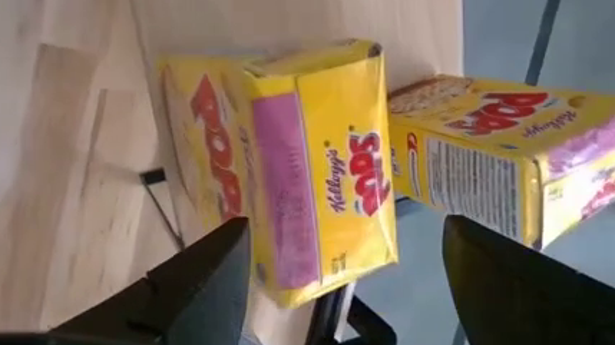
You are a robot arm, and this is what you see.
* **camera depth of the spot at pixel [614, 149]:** 18 centimetres
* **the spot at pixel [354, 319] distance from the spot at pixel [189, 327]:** 47 centimetres
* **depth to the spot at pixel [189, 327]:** 7 centimetres
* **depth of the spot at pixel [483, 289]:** 9 centimetres
